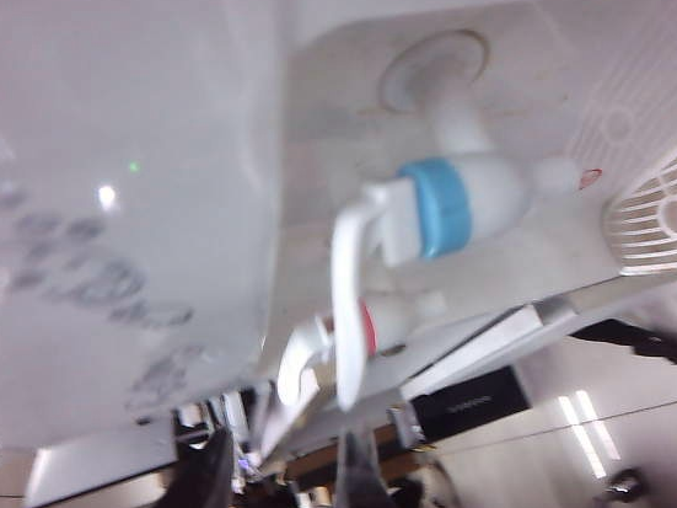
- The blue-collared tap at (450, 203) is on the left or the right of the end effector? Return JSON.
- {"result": "right"}
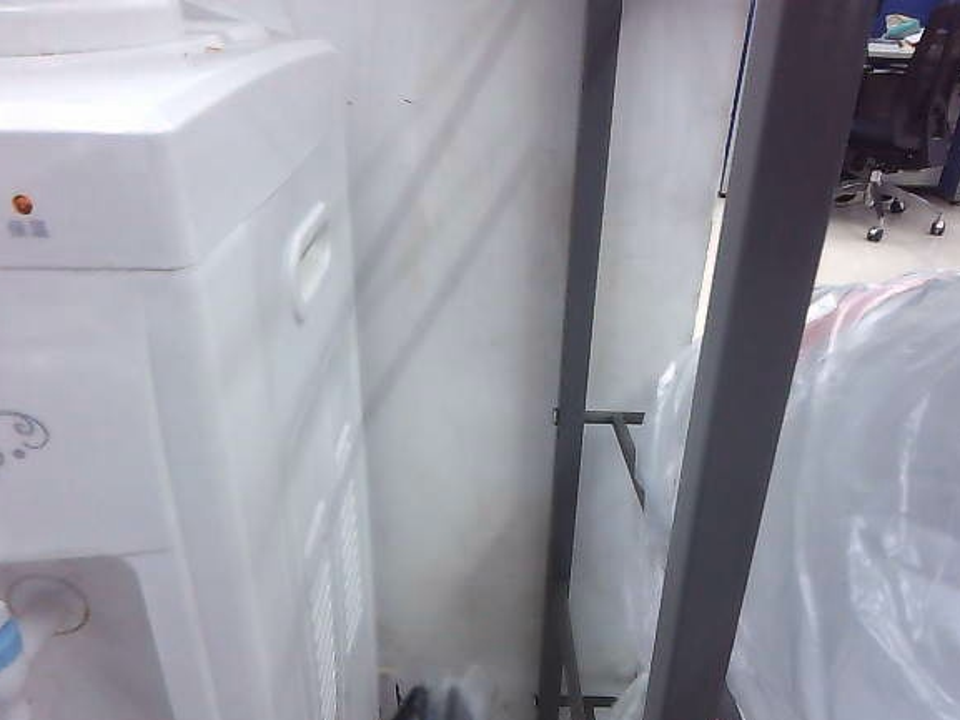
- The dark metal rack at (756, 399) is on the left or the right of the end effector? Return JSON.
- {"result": "right"}
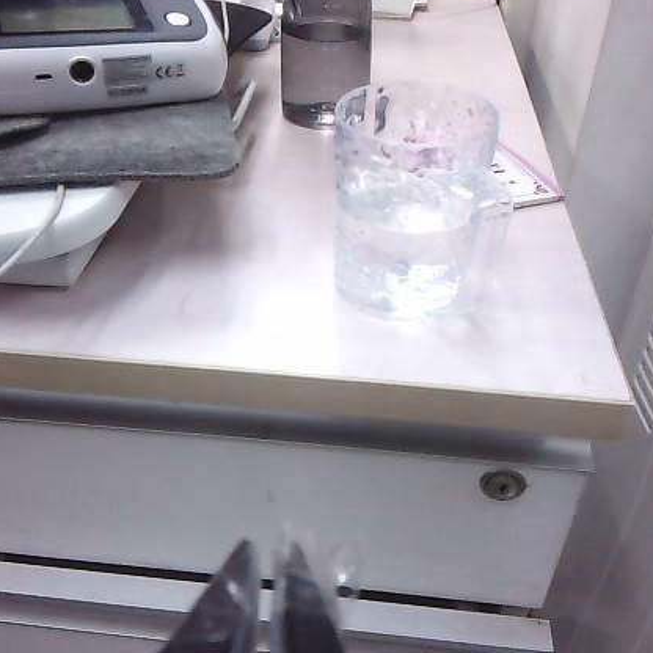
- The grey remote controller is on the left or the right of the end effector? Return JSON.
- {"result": "left"}
